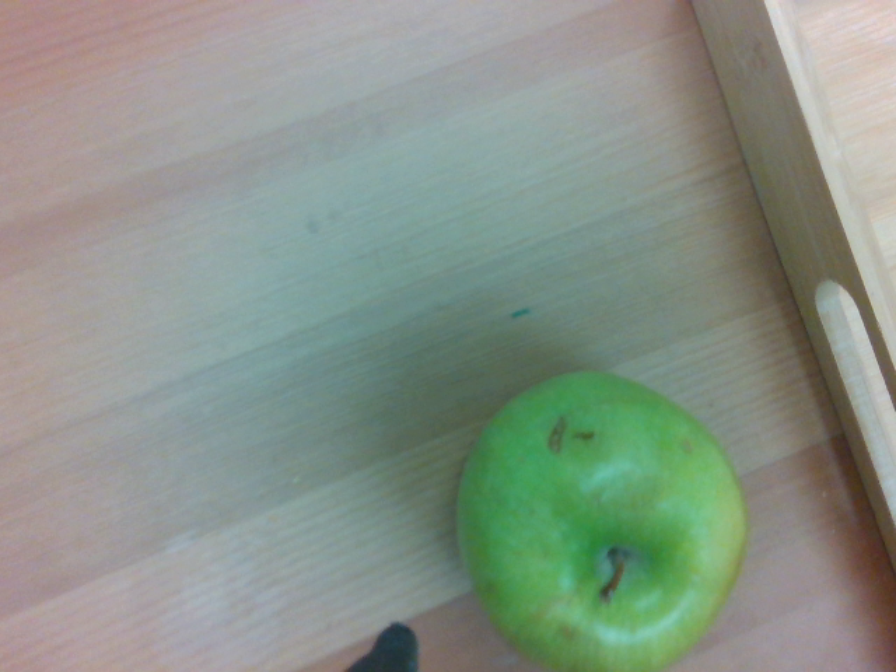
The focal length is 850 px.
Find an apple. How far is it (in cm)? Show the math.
Position in the image: (602, 520)
Opposite edges: (473, 449), (722, 607)
Size in the image = √((722 − 473)² + (607 − 449)²) = 295 px
True size ≈ 6.1 cm
Distance from the camera = focal length × true size ÷ size in the image = 850 × 6.1 ÷ 295 = 17.6 cm
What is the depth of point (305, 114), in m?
0.226
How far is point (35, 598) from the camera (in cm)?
21.1
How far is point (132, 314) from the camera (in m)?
0.218
